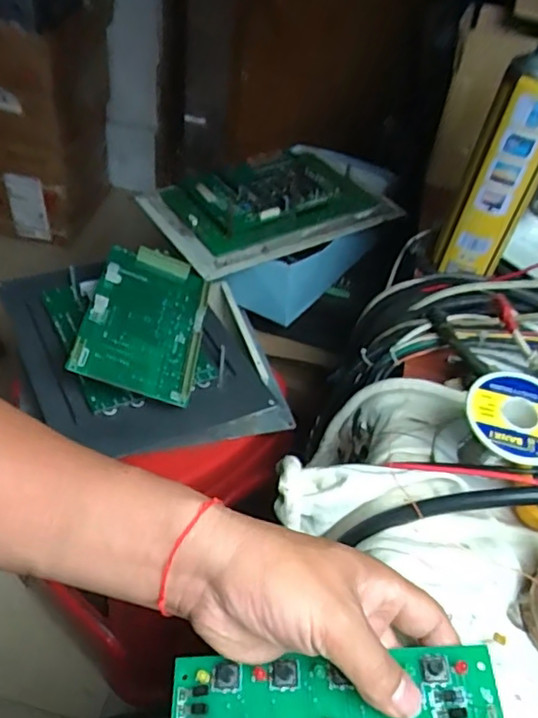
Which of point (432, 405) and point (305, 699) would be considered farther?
point (432, 405)

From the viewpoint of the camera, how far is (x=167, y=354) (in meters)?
0.61

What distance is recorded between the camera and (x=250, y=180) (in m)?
0.83

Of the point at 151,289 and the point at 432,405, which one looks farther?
the point at 151,289

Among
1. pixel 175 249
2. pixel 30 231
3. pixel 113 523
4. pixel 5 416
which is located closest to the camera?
pixel 113 523

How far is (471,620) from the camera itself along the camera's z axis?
13.28 inches

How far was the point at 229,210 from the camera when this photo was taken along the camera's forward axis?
0.78 m

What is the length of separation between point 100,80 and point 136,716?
55.07 inches

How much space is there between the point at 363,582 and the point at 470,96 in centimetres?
61.2

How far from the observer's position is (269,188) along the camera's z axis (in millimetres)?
807

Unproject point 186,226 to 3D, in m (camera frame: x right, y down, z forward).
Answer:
(-0.109, -0.169, 0.788)

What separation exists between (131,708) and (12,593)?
0.27 metres

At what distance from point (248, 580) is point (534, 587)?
18.5cm

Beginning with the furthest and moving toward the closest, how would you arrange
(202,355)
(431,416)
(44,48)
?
(44,48)
(202,355)
(431,416)

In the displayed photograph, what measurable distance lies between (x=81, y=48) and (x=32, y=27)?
146 millimetres

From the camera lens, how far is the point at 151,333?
62.5cm

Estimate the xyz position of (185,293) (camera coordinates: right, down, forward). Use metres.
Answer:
(-0.095, -0.072, 0.673)

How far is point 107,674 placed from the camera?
2.916 feet

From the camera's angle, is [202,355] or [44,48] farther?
[44,48]

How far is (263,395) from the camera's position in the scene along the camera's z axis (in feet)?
2.07

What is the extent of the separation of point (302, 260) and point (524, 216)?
0.26m

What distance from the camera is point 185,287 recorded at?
68.9 cm

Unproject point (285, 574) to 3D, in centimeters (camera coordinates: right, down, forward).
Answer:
(0.7, 9.8, 26.2)
